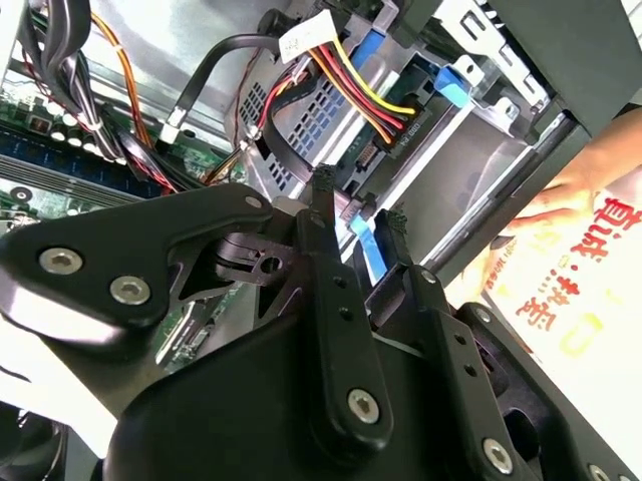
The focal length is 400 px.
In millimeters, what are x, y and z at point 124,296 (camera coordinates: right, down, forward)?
(-32, 10, 65)

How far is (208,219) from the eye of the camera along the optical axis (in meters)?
0.092

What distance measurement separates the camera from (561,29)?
0.484 feet

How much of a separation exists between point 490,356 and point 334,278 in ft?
0.169

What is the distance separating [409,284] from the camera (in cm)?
11.8

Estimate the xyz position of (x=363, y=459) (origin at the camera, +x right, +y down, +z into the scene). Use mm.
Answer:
(7, 34, 61)

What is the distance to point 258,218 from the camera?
0.105 metres

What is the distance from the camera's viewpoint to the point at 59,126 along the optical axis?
24.5 cm

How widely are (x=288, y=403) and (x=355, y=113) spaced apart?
0.136 metres

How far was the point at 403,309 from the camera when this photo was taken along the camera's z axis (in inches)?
4.55

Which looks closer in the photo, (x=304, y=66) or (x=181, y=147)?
(x=304, y=66)

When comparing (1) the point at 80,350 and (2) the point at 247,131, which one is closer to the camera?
(1) the point at 80,350

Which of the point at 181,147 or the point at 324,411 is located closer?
the point at 324,411

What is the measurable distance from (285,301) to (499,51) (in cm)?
12.4

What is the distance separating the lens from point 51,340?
6.2 cm

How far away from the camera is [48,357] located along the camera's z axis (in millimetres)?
62

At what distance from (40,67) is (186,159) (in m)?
0.129

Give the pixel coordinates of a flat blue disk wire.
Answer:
(368,250)
